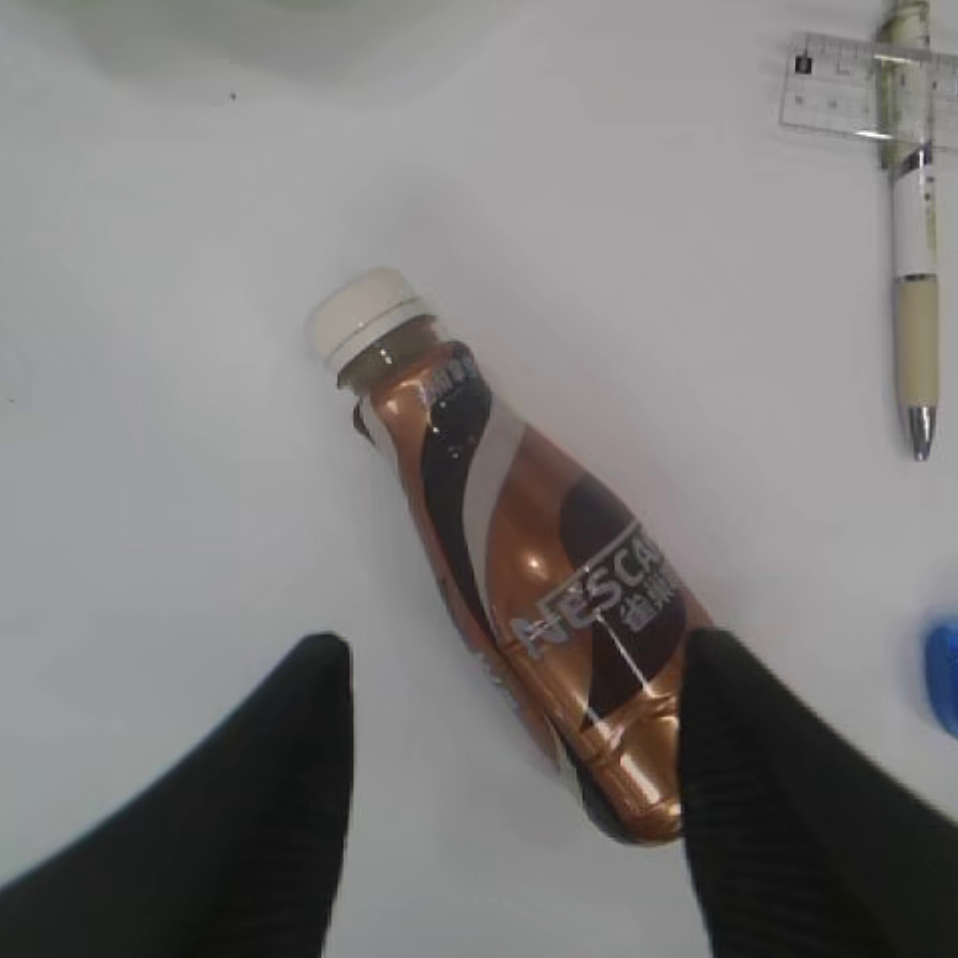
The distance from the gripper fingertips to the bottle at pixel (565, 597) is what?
The distance separating the bottle at pixel (565, 597) from the fingertips is 123 mm.

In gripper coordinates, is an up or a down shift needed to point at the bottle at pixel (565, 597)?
In the gripper frame, the vertical direction toward the bottle at pixel (565, 597) is down.

